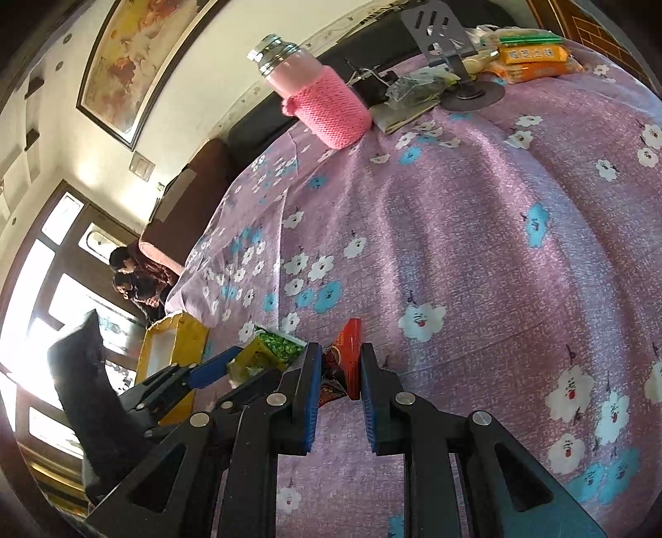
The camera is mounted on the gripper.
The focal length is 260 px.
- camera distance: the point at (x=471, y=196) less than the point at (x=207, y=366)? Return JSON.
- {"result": true}
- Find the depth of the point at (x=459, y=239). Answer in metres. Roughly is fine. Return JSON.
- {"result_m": 0.14}
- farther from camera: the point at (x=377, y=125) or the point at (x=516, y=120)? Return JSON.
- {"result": "point at (x=377, y=125)"}
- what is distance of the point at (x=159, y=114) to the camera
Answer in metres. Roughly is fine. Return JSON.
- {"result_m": 1.30}
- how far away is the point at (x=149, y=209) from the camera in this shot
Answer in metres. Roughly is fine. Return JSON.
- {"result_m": 2.31}
